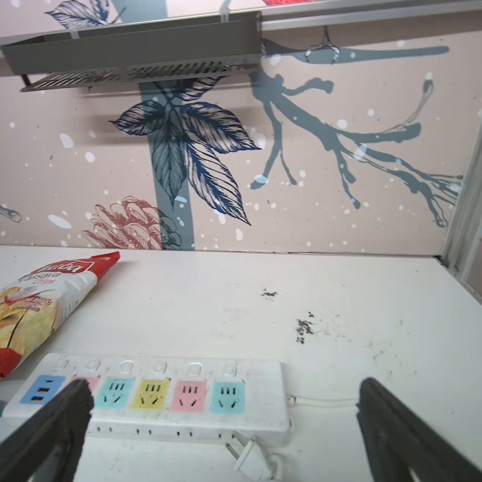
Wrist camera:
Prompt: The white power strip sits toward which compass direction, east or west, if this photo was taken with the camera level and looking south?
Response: east

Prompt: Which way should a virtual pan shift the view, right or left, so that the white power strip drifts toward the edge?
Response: right

